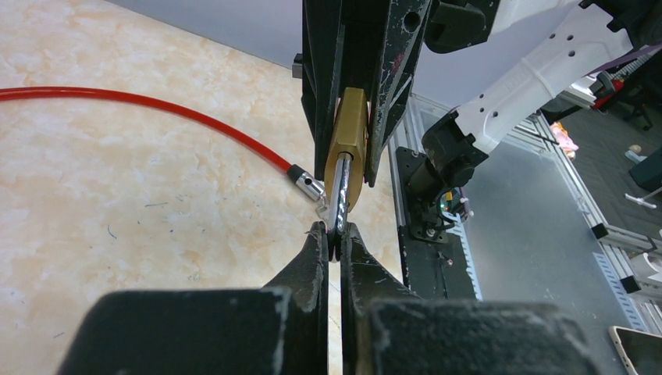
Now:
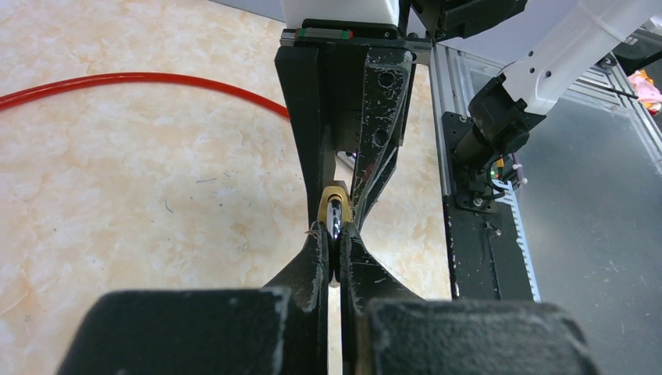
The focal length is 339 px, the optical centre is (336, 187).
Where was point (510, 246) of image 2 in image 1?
[461, 275]
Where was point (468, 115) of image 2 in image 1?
[419, 150]
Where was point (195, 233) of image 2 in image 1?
[141, 260]
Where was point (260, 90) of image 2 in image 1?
[218, 115]
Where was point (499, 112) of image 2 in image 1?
[450, 144]
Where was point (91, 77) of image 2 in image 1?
[29, 89]
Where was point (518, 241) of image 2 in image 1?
[468, 270]
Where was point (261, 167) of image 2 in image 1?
[216, 193]
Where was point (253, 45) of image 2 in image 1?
[213, 71]
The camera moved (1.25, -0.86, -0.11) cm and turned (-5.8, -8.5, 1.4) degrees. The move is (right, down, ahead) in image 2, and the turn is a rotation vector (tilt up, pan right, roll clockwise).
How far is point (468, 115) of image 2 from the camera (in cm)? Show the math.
In image 1: (419, 150)
Lens distortion: small
Corrected for the turn = (419, 150) rotated by (5.8, 8.5, -1.4) degrees = (475, 109)
Parallax in x = 475 - 468 = 7 px, too small to triangulate
Depth ~ 62.9 cm
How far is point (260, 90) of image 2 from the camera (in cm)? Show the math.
In image 1: (218, 115)
Lens distortion: small
Corrected for the turn = (218, 115) rotated by (5.8, 8.5, -1.4) degrees = (268, 84)
Parallax in x = 268 - 260 = 8 px, too small to triangulate
Depth ~ 52.7 cm
